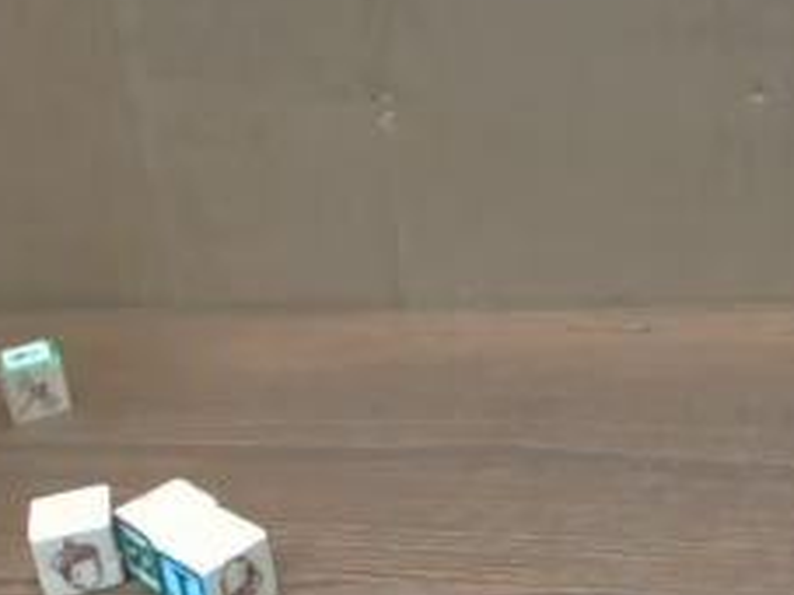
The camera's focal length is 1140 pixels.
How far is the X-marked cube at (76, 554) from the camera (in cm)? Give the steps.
True size: about 3.6 cm
Endpoints: (63, 496), (85, 588)
Size in the image = sqrt((85 - 63)^2 + (588 - 496)^2) = 95 px
Distance from the camera = focal length * true size / size in the image = 1140 * 3.6 / 95 = 43.2 cm
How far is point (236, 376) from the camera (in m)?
0.599
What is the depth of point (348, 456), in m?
0.510
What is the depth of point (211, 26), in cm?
61.8
